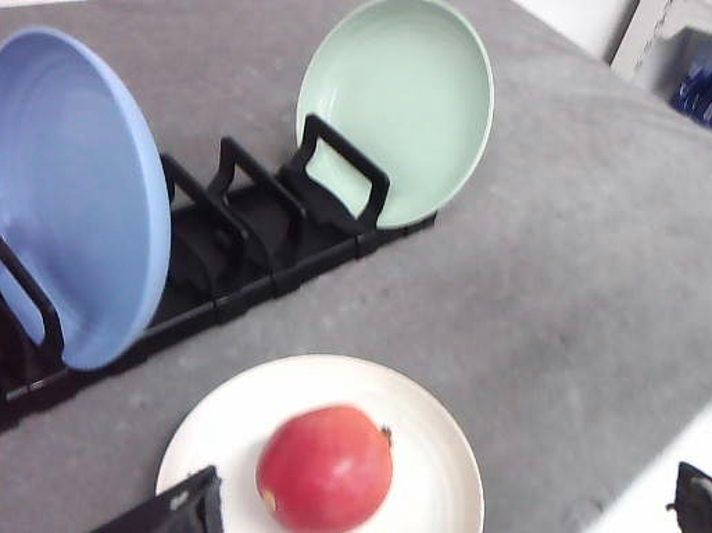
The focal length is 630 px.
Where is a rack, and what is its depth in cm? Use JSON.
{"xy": [229, 229], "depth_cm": 46.4}
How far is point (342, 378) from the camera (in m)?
0.469
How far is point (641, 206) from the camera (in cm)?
76.4
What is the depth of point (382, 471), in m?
0.400
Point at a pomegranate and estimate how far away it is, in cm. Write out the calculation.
Position in the image: (325, 464)
Opposite edges: (259, 494), (389, 450)
Apparent size = √((389 - 259)² + (494 - 450)²) = 137 px
Physical size ≈ 8.3 cm
Distance = focal length · physical size / apparent size = 630 · 8.3 / 137 = 38.2 cm
